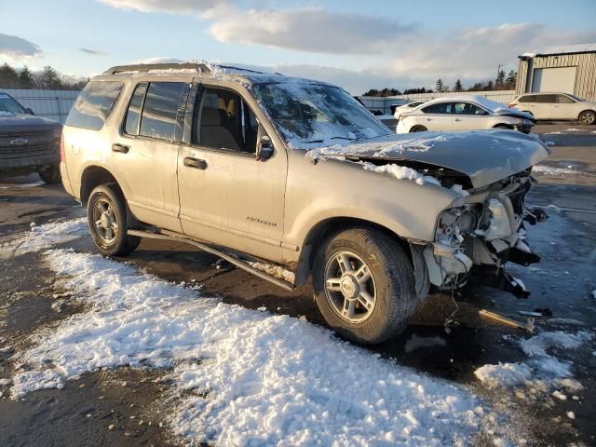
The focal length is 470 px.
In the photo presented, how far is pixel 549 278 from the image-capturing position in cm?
466

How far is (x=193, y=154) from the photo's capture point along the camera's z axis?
426 centimetres

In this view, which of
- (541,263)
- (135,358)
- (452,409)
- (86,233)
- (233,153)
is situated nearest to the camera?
(452,409)

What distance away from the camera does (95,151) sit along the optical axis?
5.21m

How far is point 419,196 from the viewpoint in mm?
3035

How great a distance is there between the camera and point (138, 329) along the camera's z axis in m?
3.69

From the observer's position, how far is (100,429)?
2.64m

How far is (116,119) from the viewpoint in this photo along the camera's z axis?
5027 mm

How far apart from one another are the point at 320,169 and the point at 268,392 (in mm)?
1591

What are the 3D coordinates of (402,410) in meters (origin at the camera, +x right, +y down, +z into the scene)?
(0.60, 1.07, 2.69)

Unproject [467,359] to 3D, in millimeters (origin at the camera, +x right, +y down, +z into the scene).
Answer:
(1177, 950, 3279)

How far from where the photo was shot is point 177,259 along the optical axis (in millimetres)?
5395

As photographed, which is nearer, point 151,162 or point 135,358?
point 135,358

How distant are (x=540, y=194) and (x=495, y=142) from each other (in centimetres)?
560

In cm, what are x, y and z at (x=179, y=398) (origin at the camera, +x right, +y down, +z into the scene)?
(-73, 107, 288)

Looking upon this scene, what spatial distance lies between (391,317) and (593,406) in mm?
1259

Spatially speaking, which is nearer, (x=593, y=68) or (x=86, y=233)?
(x=86, y=233)

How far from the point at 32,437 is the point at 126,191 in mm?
2889

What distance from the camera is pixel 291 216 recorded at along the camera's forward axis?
3641 mm

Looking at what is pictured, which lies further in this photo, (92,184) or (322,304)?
(92,184)

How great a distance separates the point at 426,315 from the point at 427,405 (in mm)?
1293

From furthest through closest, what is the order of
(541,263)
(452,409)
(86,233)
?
(86,233) → (541,263) → (452,409)

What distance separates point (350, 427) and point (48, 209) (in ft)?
24.0
